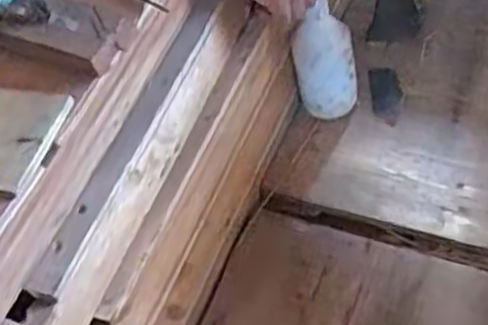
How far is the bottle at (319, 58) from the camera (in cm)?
85.1
